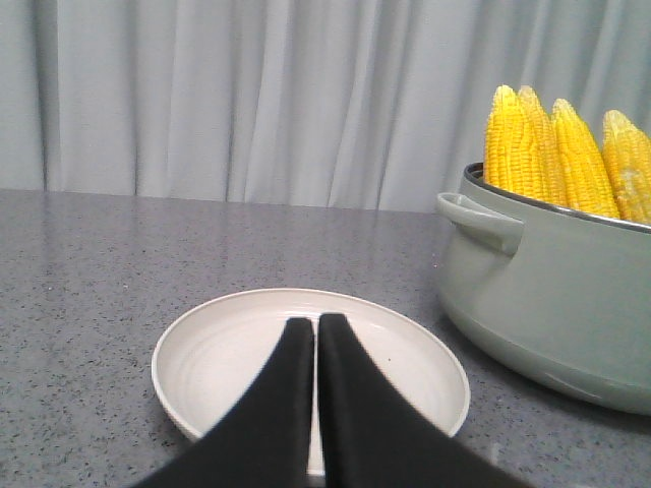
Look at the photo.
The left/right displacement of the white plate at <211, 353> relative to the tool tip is 67 mm left.
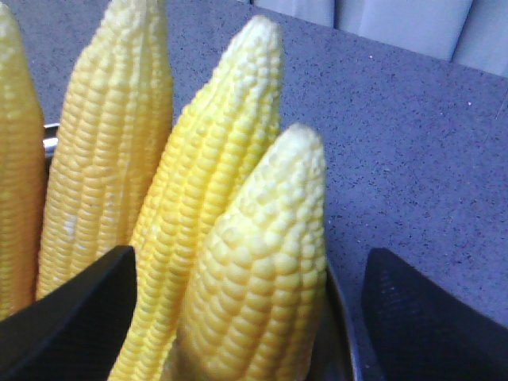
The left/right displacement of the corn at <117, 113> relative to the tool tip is 50 mm left.
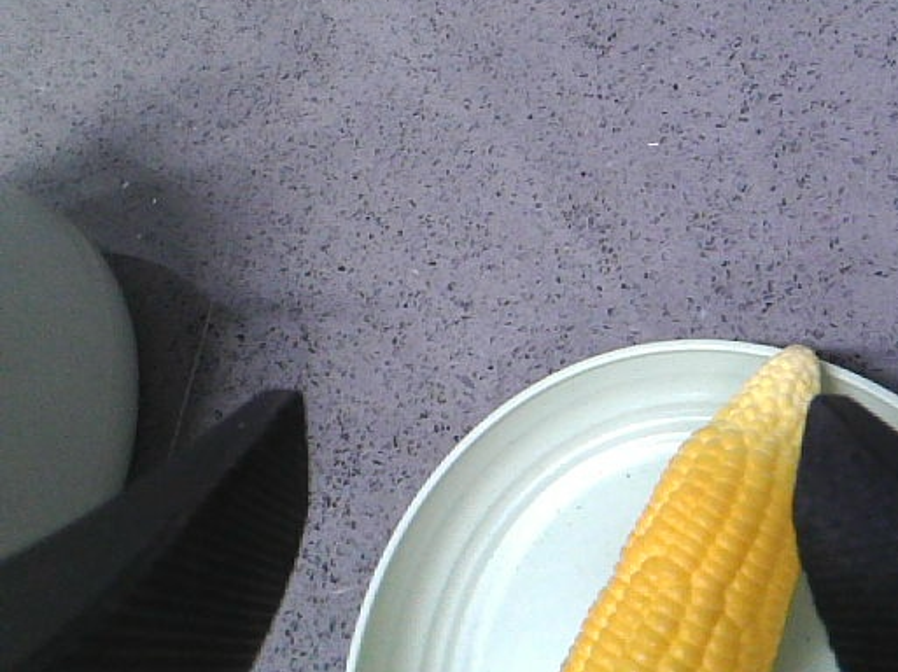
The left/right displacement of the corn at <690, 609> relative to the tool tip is 31 mm right.
